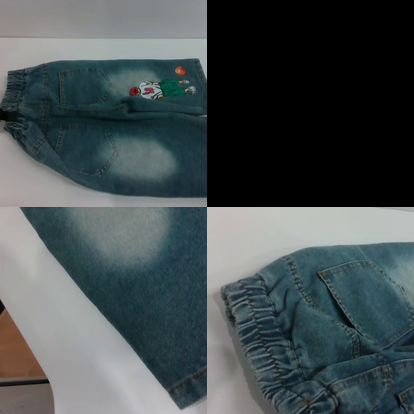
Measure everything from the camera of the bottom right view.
Seen from the camera, the gathered waist located at (258, 332) lies at a depth of 25.7 centimeters.
From where the picture was taken, the back pocket located at (370, 301) is about 35.2 centimeters away.
Of the spot at pixel (311, 234) and the spot at pixel (341, 333), the one in front from the camera's view is the spot at pixel (341, 333).
The spot at pixel (373, 355) and the spot at pixel (228, 374) differ in depth, and the closer of them is the spot at pixel (228, 374).
